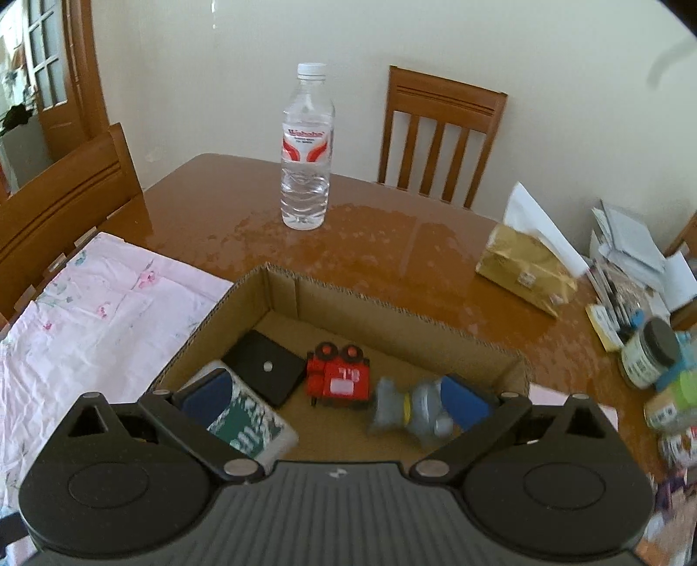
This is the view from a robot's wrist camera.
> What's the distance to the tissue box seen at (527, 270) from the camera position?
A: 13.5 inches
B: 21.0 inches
A
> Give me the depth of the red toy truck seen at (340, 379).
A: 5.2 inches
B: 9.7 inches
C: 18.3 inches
B
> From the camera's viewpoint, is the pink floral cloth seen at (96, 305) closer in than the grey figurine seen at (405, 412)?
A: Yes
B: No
B
